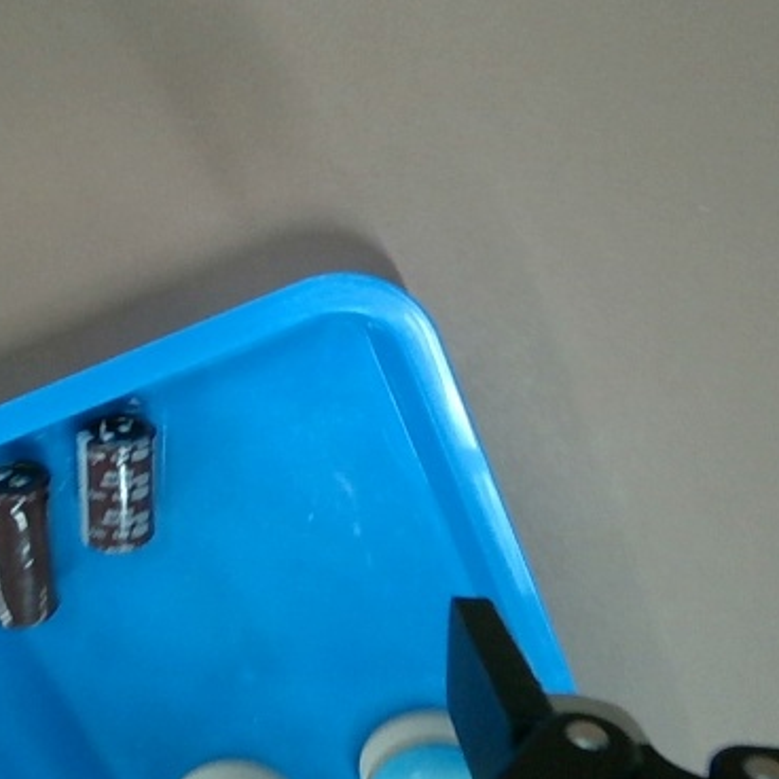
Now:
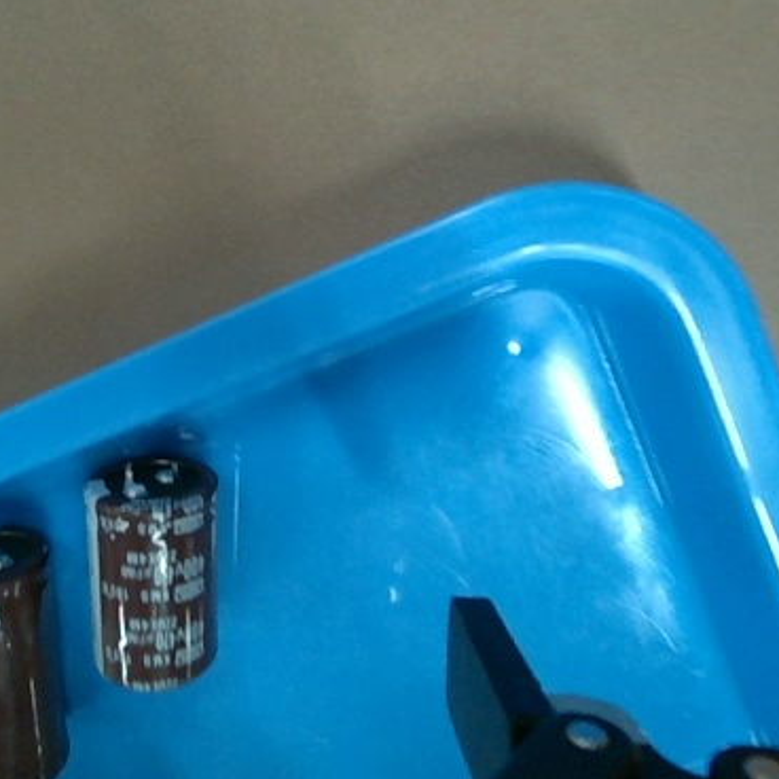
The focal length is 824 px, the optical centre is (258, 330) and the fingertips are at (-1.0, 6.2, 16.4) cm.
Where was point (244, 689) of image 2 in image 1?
[172, 554]
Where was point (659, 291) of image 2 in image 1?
[401, 341]
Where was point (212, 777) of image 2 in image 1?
[153, 609]
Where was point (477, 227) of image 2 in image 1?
[301, 293]
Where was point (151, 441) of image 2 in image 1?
[114, 408]
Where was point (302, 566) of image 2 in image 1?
[206, 480]
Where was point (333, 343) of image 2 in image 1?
[221, 355]
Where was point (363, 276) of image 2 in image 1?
[237, 318]
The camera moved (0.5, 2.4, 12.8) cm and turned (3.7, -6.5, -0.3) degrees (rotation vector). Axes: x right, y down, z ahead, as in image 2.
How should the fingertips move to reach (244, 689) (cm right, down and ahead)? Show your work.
Same point in image 1: (172, 554)
Lens distortion: small
With the camera's turn undone = (172, 554) rotated by (-3.7, 6.5, 0.3) degrees = (264, 611)
Parallax in y = 611 − 689 = -78 px
Pixels from centre = 611 − 330 = 281 px
Depth = (focal length × move down − pixels from centre × move ahead) / parallax = (824 × 2.4 − 281 × 12.8) / (-78) = (1977.6 − 3596.8) / (-78) = -1619.2 / (-78) = 20.8 cm
Right of the camera = (x − centre x) × depth / focal length = (244 − 258) × 20.8 / 824 = -0.4 cm
Down from the camera = (y − centre y) × depth / focal length = (689 − 330) × 20.8 / 824 = 9.1 cm
Offset = (right, down, depth) − fingertips = (-0.4, 9.1, 20.8) − (-1.0, 6.2, 16.4) = (0.6, 2.9, 4.4) cm
Between the fingers? no
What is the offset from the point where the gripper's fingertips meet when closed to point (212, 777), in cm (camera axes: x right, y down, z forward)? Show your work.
Same point in image 1: (153, 609)
Lens distortion: small
With the camera's turn undone = (153, 609) rotated by (-3.7, 6.5, 0.3) degrees = (244, 667)
Parallax in y = 667 − 777 = -110 px
Pixels from centre = 667 − 330 = 337 px
Depth = (focal length × move down − pixels from centre × move ahead) / parallax = (824 × 2.4 − 337 × 12.8) / (-110) = (1977.6 − 4313.6) / (-110) = -2336 / (-110) = 21.2 cm
Right of the camera = (x − centre x) × depth / focal length = (212 − 258) × 21.2 / 824 = -1.2 cm
Down from the camera = (y − centre y) × depth / focal length = (777 − 330) × 21.2 / 824 = 11.5 cm
Offset = (right, down, depth) − fingertips = (-1.2, 11.5, 21.2) − (-1.0, 6.2, 16.4) = (-0.2, 5.3, 4.8) cm
Between the fingers? no
